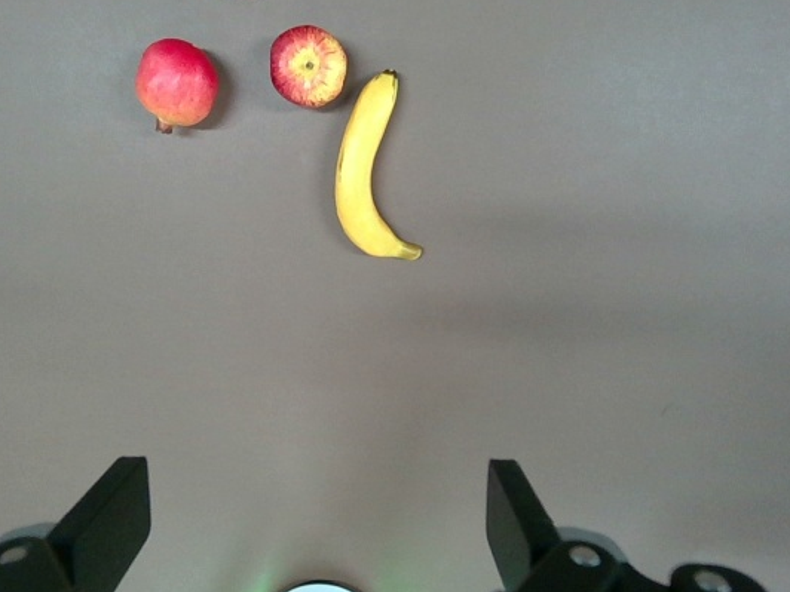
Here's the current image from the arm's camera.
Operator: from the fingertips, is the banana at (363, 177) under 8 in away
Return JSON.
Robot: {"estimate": false}
